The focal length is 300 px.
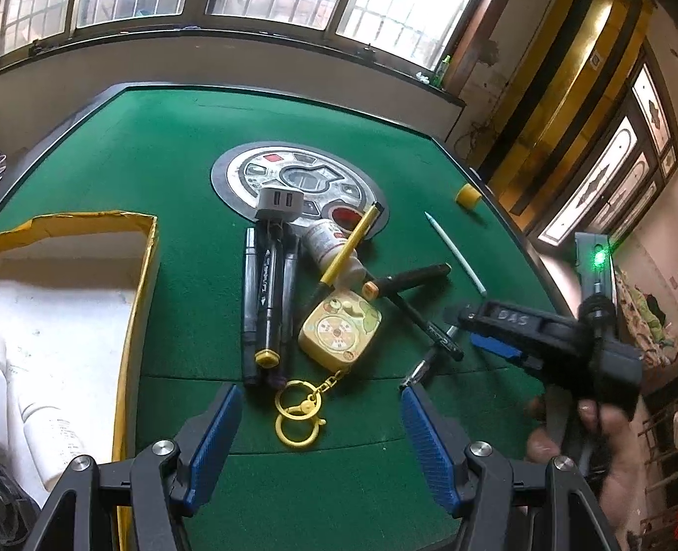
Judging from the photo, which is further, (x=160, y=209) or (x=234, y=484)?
(x=160, y=209)

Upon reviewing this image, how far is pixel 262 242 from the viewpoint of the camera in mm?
259

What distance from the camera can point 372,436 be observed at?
0.613ft

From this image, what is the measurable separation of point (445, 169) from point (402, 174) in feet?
0.609

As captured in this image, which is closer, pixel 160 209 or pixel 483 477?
pixel 483 477

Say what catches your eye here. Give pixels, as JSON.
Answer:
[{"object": "yellow key ring", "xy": [299, 414]}]

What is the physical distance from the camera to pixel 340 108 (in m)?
0.675

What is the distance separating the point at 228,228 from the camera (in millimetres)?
274

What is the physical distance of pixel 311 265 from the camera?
0.269m

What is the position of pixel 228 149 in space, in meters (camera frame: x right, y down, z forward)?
(-0.150, -0.179, 0.379)

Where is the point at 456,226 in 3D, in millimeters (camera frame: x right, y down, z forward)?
(182, -79, 443)

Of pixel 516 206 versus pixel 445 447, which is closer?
pixel 445 447

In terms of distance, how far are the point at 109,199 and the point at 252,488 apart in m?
0.306

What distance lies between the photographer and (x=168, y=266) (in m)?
0.222

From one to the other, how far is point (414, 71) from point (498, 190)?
2.551ft

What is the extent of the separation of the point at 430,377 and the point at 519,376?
0.132m

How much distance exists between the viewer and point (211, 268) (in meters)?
0.236

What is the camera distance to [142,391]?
0.494 ft
